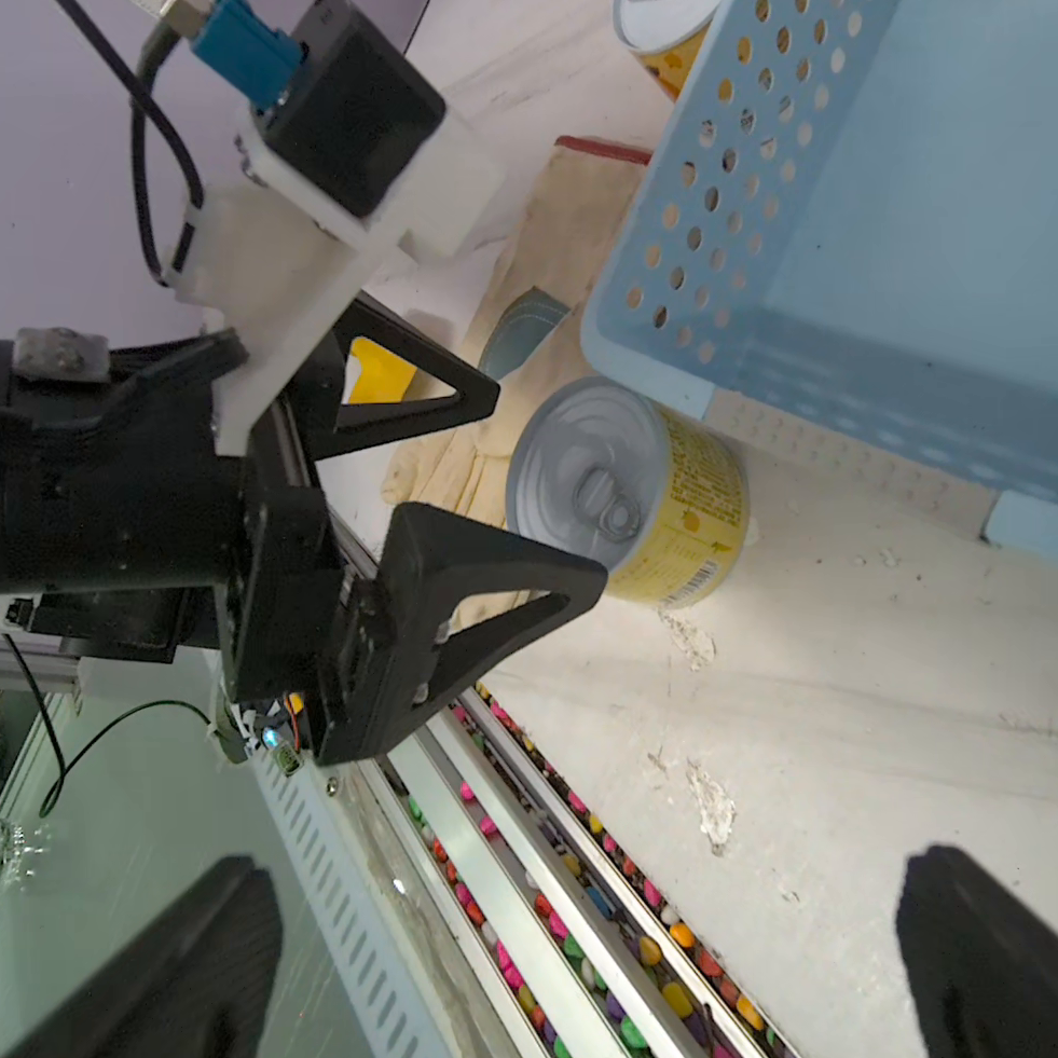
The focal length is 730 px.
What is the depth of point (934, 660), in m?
0.23
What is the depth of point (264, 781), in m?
0.45
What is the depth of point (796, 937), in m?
0.24
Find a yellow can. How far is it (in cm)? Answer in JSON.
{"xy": [624, 484], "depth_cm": 25.5}
